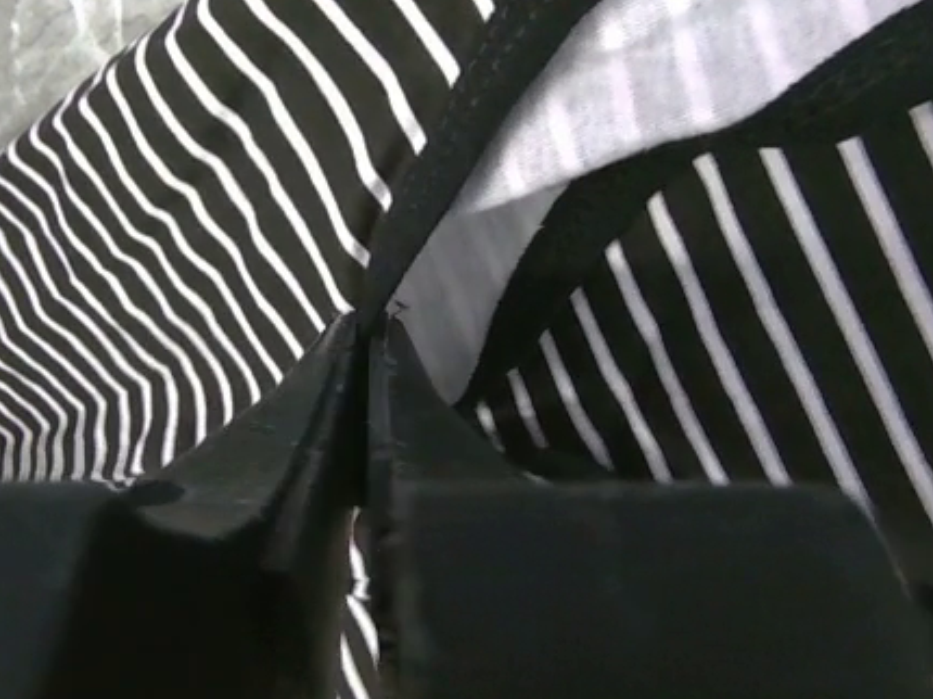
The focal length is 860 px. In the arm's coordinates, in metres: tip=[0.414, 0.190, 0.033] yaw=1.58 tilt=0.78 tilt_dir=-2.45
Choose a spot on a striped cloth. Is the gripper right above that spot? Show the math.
Striped cloth: at (111, 281)
Going straight down, the gripper lands at: (404, 314)
Offset right in the picture ≈ -0.080 m
Offset up in the picture ≈ -0.009 m, after correcting for the viewing angle (in raw pixels, the point is above the landing spot)
Picture right, in the arm's axes = (cos(yaw), sin(yaw)) = (cos(1.58), sin(1.58)) = (-0.009, 1.000)
Picture up, in the arm's axes = (-sin(yaw), cos(yaw)) = (-1.000, -0.009)
Move = offset right × picture right + offset up × picture up = -0.080 × (-0.009, 1.000) + (-0.009) × (-1.000, -0.009) = (0.010, -0.080) m
New position = tip + move = (0.414, 0.190) + (0.010, -0.080) = (0.424, 0.110) m
Length of the move = √(0.010² + (-0.080)²) = 0.081 m
Lined up (within 0.02 m)? 0.081 ≥ 0.02, so no
